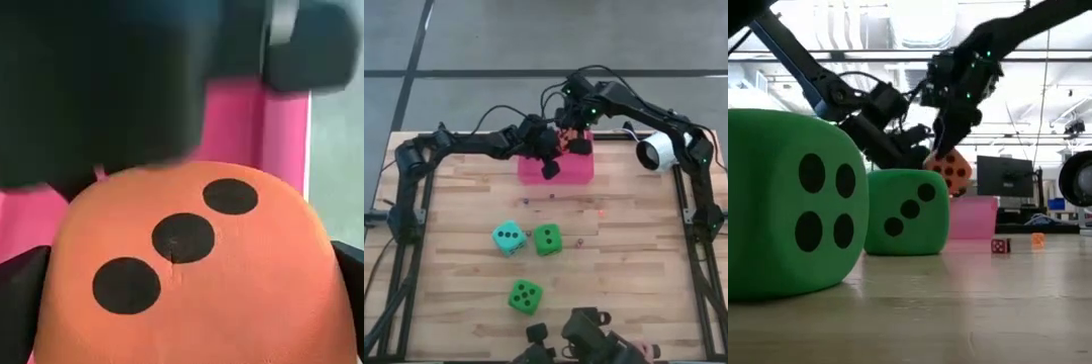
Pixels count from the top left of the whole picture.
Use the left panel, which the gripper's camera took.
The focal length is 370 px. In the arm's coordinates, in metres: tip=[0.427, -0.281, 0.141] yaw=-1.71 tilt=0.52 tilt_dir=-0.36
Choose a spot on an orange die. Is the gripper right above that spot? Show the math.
Orange die: at (191, 283)
Going straight down, the gripper lands at: (198, 266)
Error right in the picture ≈ -0.005 m
Error up in the picture ≈ -0.004 m
Picture right, in the arm's axes = (cos(yaw), sin(yaw)) = (cos(-1.71), sin(-1.71)) = (-0.139, -0.990)
Picture up, in the arm's axes = (-sin(yaw), cos(yaw)) = (0.990, -0.139)
Move = error right * picture right + error up * picture up = -0.005 * (-0.139, -0.990) + (-0.004) * (0.990, -0.139) = (-0.003, 0.006) m
Goal = tip + move = (0.427, -0.281) + (-0.003, 0.006) = (0.424, -0.275) m
Length of the move = sqrt((-0.003)^2 + 0.006^2) = 0.007 m
Lined up (within 0.02 m)? 0.007 < 0.02, so yes
